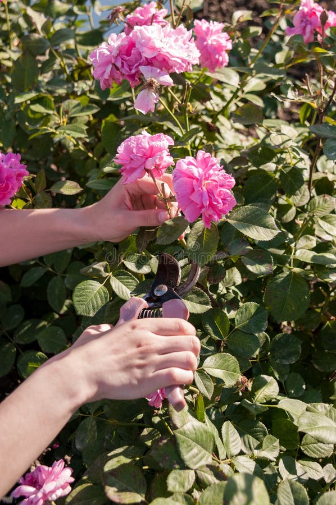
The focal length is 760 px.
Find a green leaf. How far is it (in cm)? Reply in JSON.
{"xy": [254, 223], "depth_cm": 93.7}
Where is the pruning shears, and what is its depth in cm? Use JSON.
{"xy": [158, 301], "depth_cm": 87.6}
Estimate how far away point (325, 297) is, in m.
1.156
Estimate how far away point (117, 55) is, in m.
0.978
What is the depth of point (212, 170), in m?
0.843
